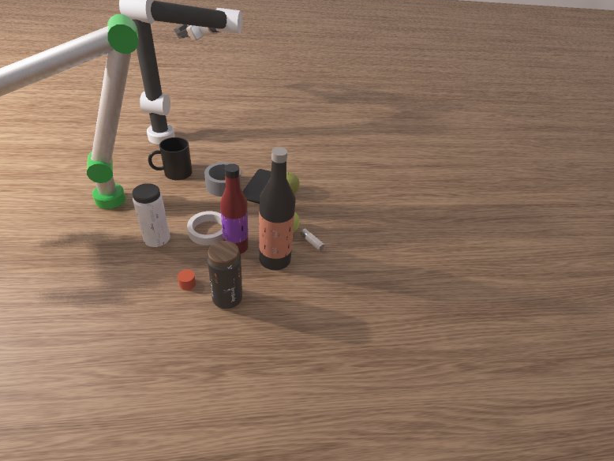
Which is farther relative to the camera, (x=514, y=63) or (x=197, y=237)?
(x=514, y=63)

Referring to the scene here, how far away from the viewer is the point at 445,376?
81.0 cm

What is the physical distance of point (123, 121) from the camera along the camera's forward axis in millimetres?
1402

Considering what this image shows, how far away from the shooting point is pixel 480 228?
1.15 meters

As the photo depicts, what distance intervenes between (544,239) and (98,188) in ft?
3.90

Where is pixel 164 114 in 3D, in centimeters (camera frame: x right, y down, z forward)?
(-42.9, -35.0, 125.4)

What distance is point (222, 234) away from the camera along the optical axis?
1.02 meters

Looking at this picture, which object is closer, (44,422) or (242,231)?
(44,422)

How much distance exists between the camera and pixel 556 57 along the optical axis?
2.25m

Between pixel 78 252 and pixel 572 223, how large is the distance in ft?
4.33

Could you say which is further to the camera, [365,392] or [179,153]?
[179,153]

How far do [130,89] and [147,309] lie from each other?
1.04 meters

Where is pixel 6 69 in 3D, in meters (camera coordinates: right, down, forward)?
(-0.577, -0.310, 0.804)

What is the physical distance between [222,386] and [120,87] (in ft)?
2.17

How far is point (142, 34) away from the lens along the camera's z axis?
1.10 meters

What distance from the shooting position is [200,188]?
117.4 cm

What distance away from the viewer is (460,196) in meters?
1.25
